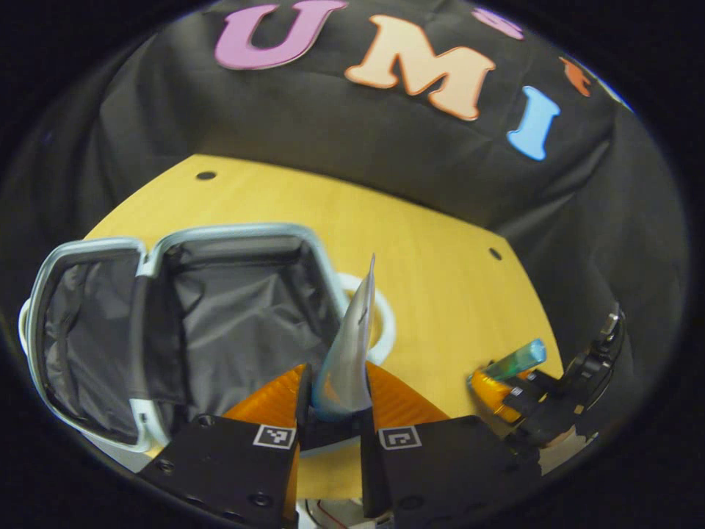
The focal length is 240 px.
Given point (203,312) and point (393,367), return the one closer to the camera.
Point (203,312)
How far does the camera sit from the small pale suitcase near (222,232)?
27.3 cm
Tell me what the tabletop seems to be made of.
The tabletop seems to be made of light-coloured wood or a wood-look laminate.
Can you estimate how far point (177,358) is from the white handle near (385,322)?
25.7 cm
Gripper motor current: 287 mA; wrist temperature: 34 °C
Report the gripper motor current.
The gripper motor current is 287 mA.
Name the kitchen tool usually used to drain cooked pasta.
A colander
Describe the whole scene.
A fisheye view shows a yellowish wooden table with an open case on the left and a gripper with orange fingers in front. Another gripper with orange fingers is on the right, near a blue-green object. Dark cloth hangs behind the table, with large colourful letters on it.
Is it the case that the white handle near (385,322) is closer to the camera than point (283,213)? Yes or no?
Yes
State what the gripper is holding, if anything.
The gripper is holding a silvery, tube-like object with a flattened, pointed end and some blue near its base.
